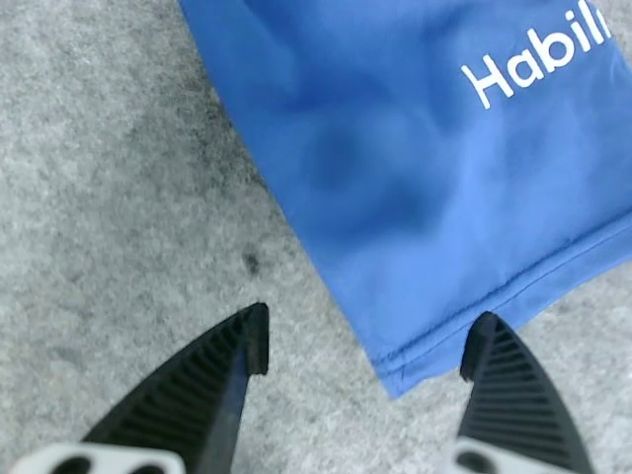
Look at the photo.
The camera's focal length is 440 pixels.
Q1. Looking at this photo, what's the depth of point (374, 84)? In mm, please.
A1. 181

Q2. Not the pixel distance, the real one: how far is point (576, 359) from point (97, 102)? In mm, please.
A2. 220

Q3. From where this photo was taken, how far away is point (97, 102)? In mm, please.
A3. 171

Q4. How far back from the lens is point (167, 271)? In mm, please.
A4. 171

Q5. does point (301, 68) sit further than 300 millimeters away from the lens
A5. No.

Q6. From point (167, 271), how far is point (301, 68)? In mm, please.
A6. 95

